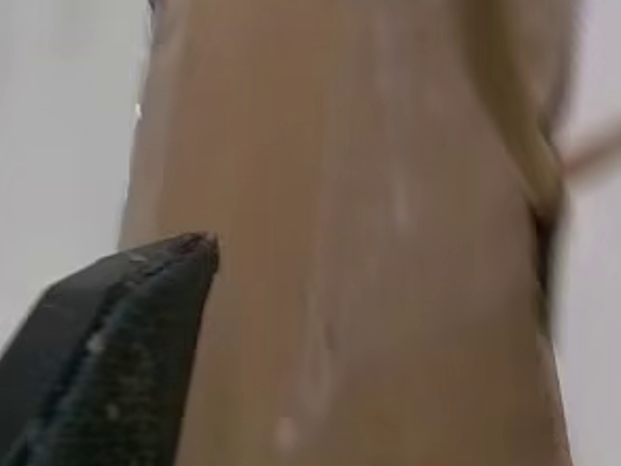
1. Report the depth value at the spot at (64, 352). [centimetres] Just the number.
7.3
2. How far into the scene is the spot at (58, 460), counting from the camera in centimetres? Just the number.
6.8
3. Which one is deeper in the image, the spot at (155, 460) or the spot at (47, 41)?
spot at (47, 41)
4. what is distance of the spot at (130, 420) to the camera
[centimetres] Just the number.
8.0
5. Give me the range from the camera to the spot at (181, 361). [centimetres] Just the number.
9.5
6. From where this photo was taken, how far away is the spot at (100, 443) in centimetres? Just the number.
7.4
